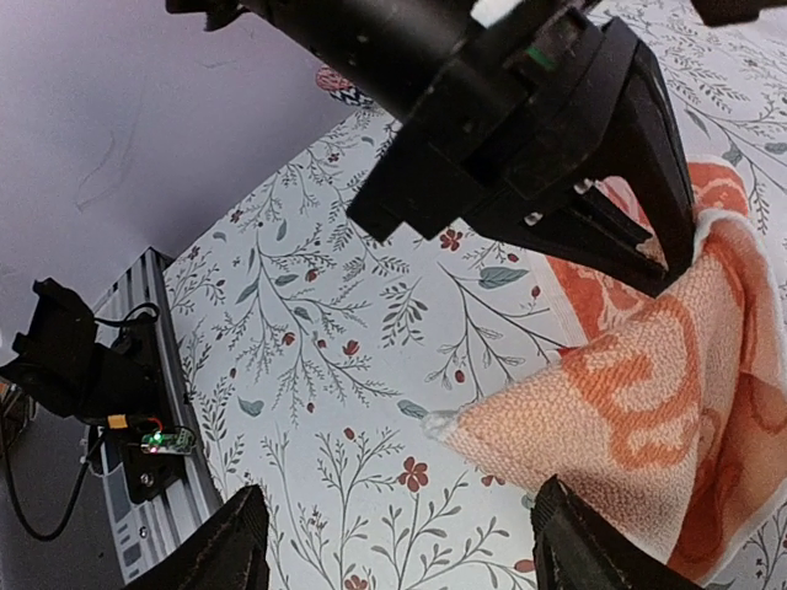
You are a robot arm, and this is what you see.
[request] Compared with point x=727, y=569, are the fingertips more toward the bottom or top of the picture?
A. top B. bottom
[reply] A
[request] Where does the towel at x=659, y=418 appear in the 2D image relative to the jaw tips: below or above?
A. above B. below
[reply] A
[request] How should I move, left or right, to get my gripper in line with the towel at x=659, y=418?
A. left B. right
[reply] B
